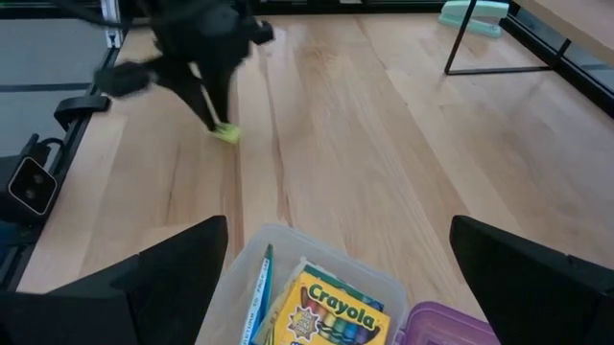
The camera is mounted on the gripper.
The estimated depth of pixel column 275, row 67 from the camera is 481 millimetres.
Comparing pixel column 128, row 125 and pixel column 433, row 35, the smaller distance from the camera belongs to pixel column 128, row 125.
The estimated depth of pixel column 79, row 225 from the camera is 289 millimetres.
